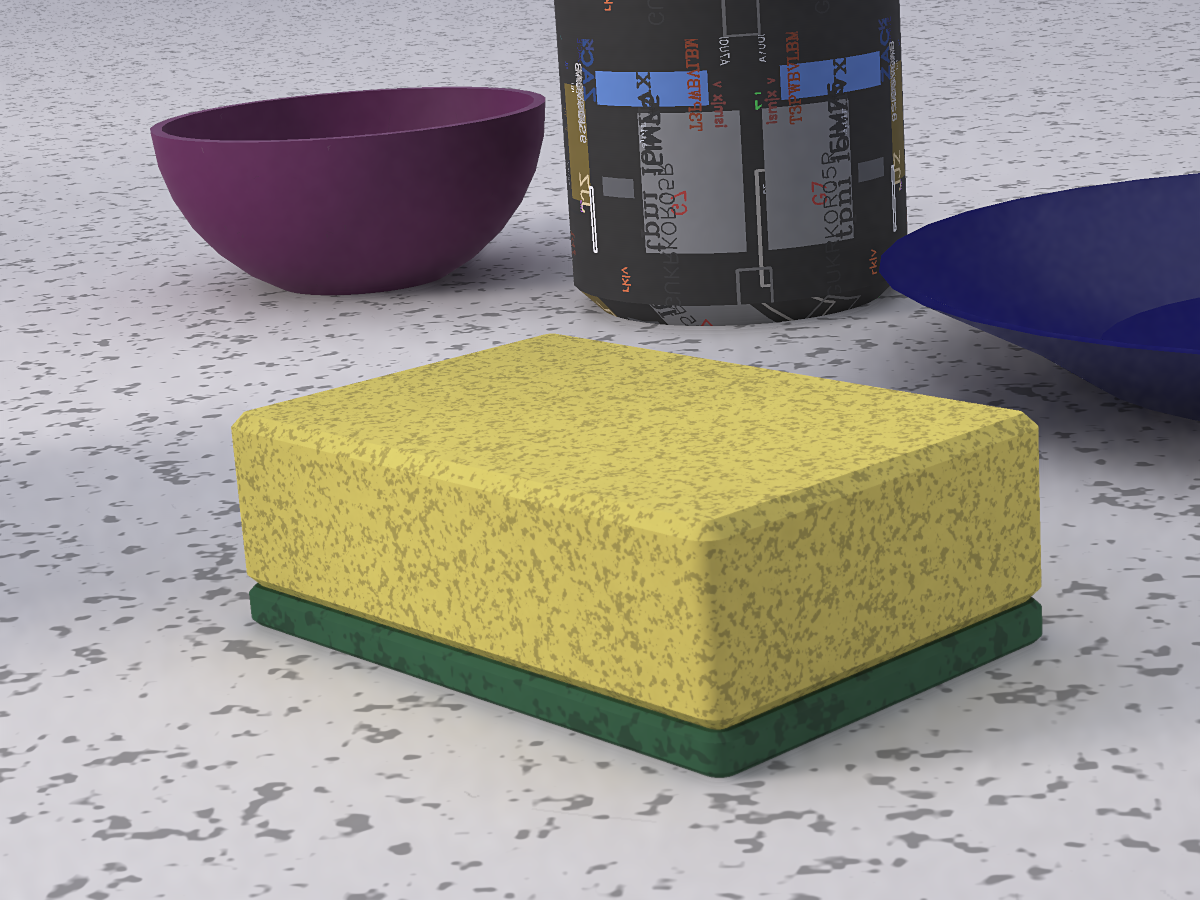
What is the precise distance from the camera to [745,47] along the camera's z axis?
0.535 metres

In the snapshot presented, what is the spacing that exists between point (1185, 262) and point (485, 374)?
226 millimetres

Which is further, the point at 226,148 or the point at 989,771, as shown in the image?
the point at 226,148

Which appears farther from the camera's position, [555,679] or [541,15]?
[541,15]

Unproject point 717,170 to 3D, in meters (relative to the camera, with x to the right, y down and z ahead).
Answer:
(0.026, -0.062, 0.543)

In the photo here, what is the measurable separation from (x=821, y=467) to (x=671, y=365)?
6.6 centimetres

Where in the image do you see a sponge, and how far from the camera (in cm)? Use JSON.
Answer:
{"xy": [646, 540], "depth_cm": 30.1}

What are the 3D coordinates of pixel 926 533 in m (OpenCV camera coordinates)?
(0.043, 0.011, 0.321)

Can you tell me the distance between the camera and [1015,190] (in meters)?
0.711

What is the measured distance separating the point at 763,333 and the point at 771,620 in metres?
0.250

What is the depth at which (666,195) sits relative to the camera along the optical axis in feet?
1.797

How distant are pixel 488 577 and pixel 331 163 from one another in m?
0.279

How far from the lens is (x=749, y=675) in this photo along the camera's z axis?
0.989ft

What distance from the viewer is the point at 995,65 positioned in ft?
3.327

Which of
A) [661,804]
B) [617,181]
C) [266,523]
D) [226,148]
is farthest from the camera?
[226,148]

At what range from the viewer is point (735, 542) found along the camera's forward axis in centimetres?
29.6

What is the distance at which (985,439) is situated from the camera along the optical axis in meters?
0.328

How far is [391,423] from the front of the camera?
0.353 m
